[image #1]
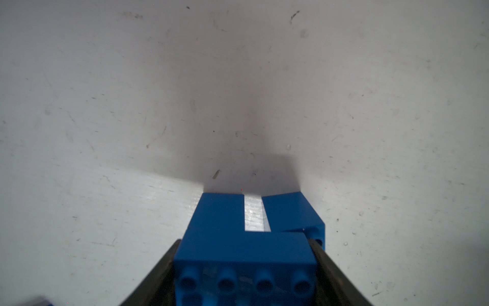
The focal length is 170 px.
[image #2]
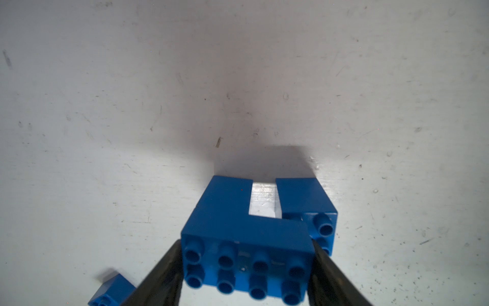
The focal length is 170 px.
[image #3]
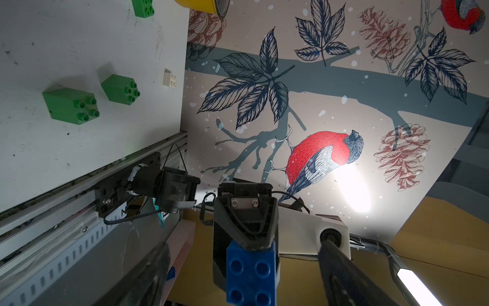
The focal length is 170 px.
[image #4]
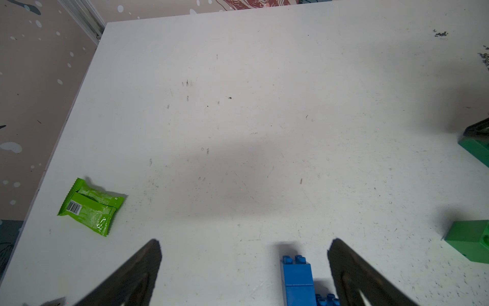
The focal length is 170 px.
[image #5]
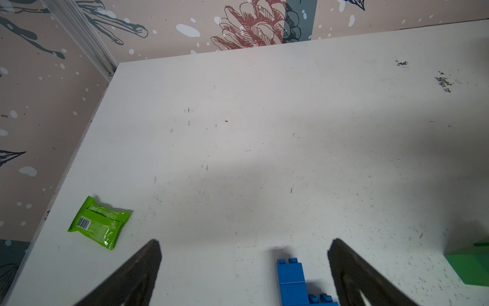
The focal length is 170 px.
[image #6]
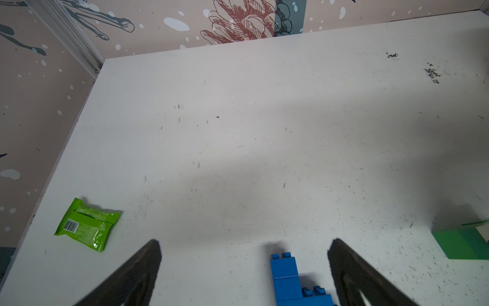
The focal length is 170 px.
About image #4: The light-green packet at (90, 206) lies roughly 28 cm from the fingertips.
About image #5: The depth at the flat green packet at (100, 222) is 27 cm.
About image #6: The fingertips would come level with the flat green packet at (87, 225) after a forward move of 13 cm.
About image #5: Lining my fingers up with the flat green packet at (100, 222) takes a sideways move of 23 cm to the left.
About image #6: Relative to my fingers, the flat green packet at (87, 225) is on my left.
